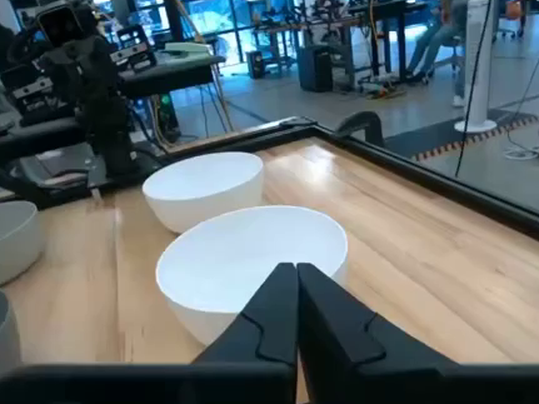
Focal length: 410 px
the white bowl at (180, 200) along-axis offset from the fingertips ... 13 inches
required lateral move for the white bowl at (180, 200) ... left
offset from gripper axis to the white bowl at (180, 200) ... left: 4 inches; down: 4 inches
